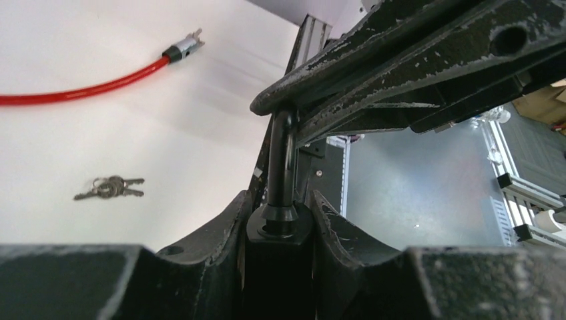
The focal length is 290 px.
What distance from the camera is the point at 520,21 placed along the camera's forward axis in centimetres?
8.0

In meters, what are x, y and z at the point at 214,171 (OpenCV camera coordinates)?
(-0.095, 0.015, 0.387)

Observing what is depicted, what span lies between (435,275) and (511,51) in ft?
0.277

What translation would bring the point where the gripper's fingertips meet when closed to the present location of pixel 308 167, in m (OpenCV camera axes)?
(0.039, -0.008, 0.294)

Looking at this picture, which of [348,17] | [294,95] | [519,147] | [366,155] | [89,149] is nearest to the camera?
[294,95]

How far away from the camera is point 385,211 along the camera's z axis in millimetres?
462

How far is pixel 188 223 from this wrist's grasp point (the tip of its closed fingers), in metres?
0.227

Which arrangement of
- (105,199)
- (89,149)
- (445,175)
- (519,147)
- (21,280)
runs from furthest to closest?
(519,147), (445,175), (89,149), (105,199), (21,280)

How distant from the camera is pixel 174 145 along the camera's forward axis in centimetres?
38.5

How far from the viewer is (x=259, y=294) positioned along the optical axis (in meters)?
0.093

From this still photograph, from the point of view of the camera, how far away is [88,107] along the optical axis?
366 millimetres

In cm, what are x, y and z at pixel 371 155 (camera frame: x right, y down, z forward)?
(15.6, -0.9, 51.8)

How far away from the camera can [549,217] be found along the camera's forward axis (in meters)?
0.601

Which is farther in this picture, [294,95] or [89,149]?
[89,149]

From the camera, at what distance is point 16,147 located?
311 mm

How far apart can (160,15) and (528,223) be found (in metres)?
0.834

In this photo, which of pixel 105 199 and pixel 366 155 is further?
pixel 366 155

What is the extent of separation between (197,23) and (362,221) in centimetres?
45.6

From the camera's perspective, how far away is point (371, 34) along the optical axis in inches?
3.64

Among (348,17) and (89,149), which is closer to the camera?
(89,149)

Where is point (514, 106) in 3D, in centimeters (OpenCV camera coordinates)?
(245.7, -58.2, 303.5)

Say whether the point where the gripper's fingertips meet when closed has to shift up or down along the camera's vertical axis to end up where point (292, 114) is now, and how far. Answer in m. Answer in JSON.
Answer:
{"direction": "up", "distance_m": 0.034}

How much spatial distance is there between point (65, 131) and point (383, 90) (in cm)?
38.4

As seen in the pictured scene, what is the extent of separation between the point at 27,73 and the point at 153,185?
8.54 inches

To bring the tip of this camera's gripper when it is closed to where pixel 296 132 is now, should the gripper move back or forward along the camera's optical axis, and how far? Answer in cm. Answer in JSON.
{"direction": "back", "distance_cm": 4.6}

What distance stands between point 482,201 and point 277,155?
0.625 m

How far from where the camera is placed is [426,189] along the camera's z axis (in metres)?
0.526
